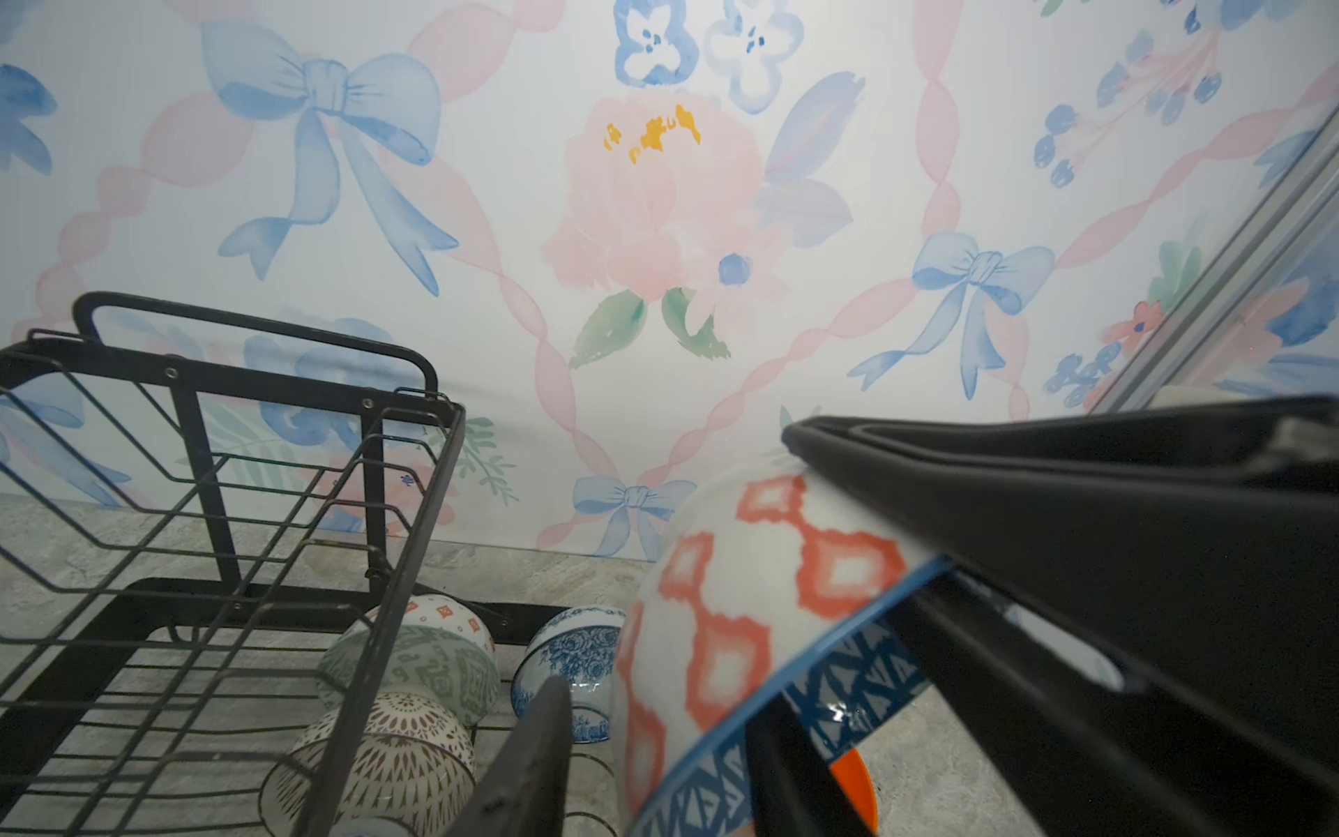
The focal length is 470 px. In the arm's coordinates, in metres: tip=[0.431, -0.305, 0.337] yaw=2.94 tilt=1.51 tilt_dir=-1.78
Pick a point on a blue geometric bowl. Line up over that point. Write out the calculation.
Blue geometric bowl: at (731, 616)
Spot straight below the gripper: (655, 701)
Error right in the image ≈ 0.004 m
Error up in the image ≈ -0.003 m
Image right, in the arm's axes = (cos(yaw), sin(yaw)) = (cos(2.94), sin(2.94)) = (-0.980, 0.200)
Image up, in the arm's axes = (-sin(yaw), cos(yaw)) = (-0.200, -0.980)
Move = error right · image right + error up · image up = 0.004 · (-0.980, 0.200) + (-0.003) · (-0.200, -0.980) = (-0.003, 0.004) m
Goal = tip + move = (0.431, -0.305) + (-0.003, 0.004) = (0.428, -0.301) m
Distance to move = √((-0.003)² + 0.004²) = 0.005 m
Already lined up (within 0.02 m)? 0.005 < 0.02, so yes
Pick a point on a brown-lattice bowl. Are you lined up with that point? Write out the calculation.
Brown-lattice bowl: at (391, 754)
Spot straight below the gripper: (655, 701)
Error right in the image ≈ -0.088 m
Error up in the image ≈ 0.082 m, ignoring height (the point only appears below the landing spot because of the viewpoint)
Image right, in the arm's axes = (cos(yaw), sin(yaw)) = (cos(2.94), sin(2.94)) = (-0.980, 0.200)
Image up, in the arm's axes = (-sin(yaw), cos(yaw)) = (-0.200, -0.980)
Move = error right · image right + error up · image up = -0.088 · (-0.980, 0.200) + 0.082 · (-0.200, -0.980) = (0.070, -0.098) m
Goal = tip + move = (0.431, -0.305) + (0.070, -0.098) = (0.501, -0.403) m
Distance to move = √(0.070² + (-0.098)²) = 0.120 m
Lined up (within 0.02 m)? 0.120 ≥ 0.02, so no
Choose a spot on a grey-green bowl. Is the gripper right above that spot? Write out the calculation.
Grey-green bowl: at (427, 667)
Spot straight below the gripper: (655, 701)
Error right in the image ≈ -0.091 m
Error up in the image ≈ 0.137 m
Image right, in the arm's axes = (cos(yaw), sin(yaw)) = (cos(2.94), sin(2.94)) = (-0.980, 0.200)
Image up, in the arm's axes = (-sin(yaw), cos(yaw)) = (-0.200, -0.980)
Move = error right · image right + error up · image up = -0.091 · (-0.980, 0.200) + 0.137 · (-0.200, -0.980) = (0.062, -0.152) m
Goal = tip + move = (0.431, -0.305) + (0.062, -0.152) = (0.493, -0.457) m
Distance to move = √(0.062² + (-0.152)²) = 0.164 m
Lined up (within 0.02 m)? 0.164 ≥ 0.02, so no
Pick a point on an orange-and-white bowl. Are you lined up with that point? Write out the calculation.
Orange-and-white bowl: at (441, 616)
Spot straight below the gripper: (655, 701)
Error right in the image ≈ -0.093 m
Error up in the image ≈ 0.161 m
Image right, in the arm's axes = (cos(yaw), sin(yaw)) = (cos(2.94), sin(2.94)) = (-0.980, 0.200)
Image up, in the arm's axes = (-sin(yaw), cos(yaw)) = (-0.200, -0.980)
Move = error right · image right + error up · image up = -0.093 · (-0.980, 0.200) + 0.161 · (-0.200, -0.980) = (0.059, -0.176) m
Goal = tip + move = (0.431, -0.305) + (0.059, -0.176) = (0.490, -0.481) m
Distance to move = √(0.059² + (-0.176)²) = 0.186 m
Lined up (within 0.02 m)? 0.186 ≥ 0.02, so no
